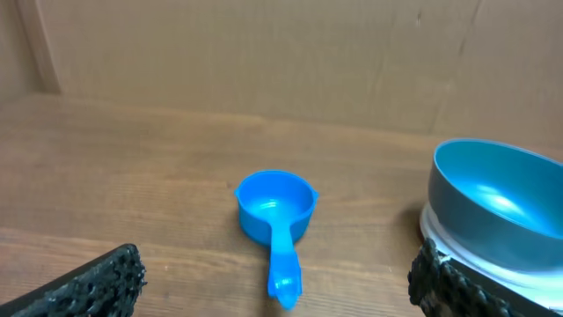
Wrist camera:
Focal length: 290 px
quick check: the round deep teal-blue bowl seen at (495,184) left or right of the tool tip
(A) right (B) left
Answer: A
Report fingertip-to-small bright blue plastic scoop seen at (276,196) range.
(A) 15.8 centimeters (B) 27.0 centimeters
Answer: B
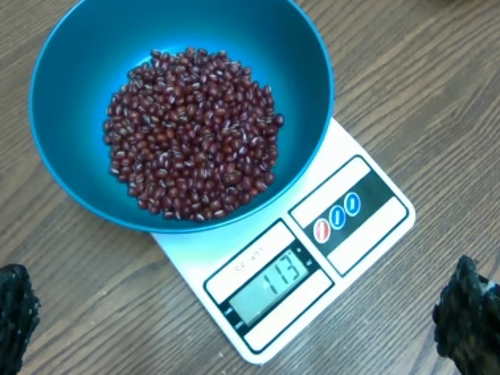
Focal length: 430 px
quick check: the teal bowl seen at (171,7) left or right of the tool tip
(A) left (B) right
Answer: A
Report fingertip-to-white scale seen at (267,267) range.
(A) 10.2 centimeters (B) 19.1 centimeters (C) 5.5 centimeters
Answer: B
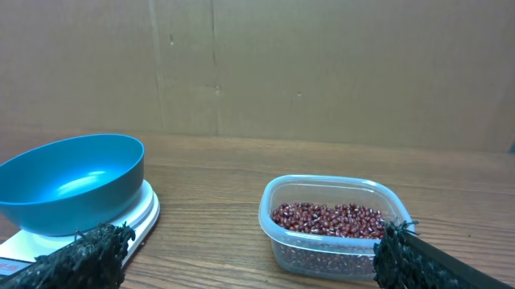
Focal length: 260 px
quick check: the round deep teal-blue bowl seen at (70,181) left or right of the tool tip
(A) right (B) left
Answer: B
